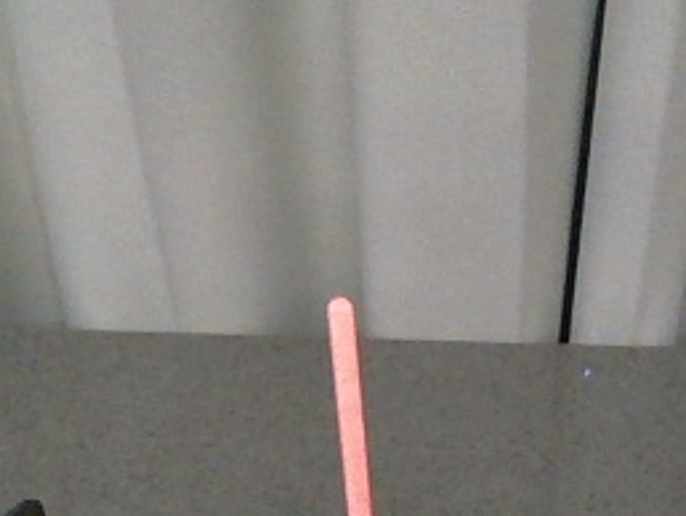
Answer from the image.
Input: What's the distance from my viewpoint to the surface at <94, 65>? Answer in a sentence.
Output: In this image, the depth of the surface at <94, 65> is roughly 588 mm.
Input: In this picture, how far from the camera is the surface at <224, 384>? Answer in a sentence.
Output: The surface at <224, 384> appears at a camera distance of 621 mm.
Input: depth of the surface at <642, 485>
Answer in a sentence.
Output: The surface at <642, 485> appears at a camera distance of 531 mm.
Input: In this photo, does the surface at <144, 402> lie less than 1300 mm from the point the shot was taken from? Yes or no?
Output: yes
